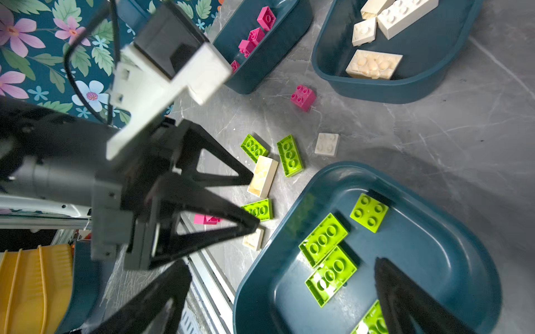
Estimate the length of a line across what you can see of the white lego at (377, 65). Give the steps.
True size ≈ 6.3 cm
Opposite edges: (349, 62), (395, 68)
Size in pixels = sqrt((395 - 349)^2 + (68 - 62)^2) = 46 px
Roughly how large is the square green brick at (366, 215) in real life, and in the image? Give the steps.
True size ≈ 3.1 cm
Opposite edges: (362, 225), (375, 200)
Size in pixels = sqrt((375 - 362)^2 + (225 - 200)^2) = 28 px
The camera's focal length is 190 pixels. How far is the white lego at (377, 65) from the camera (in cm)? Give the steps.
Distance = focal length * true size / size in pixels = 190 * 6.3 / 46 = 26.0 cm
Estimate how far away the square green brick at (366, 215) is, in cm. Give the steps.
Distance = focal length * true size / size in pixels = 190 * 3.1 / 28 = 21.0 cm
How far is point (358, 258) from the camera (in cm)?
22.5
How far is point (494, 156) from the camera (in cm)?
18.6
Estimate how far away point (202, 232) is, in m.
0.152
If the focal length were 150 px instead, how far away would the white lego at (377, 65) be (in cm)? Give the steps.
Distance = focal length * true size / size in pixels = 150 * 6.3 / 46 = 20.5 cm
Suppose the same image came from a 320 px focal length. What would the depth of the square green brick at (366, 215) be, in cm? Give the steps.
Distance = focal length * true size / size in pixels = 320 * 3.1 / 28 = 35.4 cm
